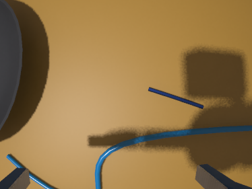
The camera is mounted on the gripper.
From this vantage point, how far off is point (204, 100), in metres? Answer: ~0.177 m
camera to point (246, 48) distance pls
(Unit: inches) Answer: ~6.9 in
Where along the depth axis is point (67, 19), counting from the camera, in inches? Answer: ~7.4 in
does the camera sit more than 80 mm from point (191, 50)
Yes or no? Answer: yes
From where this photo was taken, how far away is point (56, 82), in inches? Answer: ~7.3 in
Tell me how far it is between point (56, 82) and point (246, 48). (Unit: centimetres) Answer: ~20.3 cm
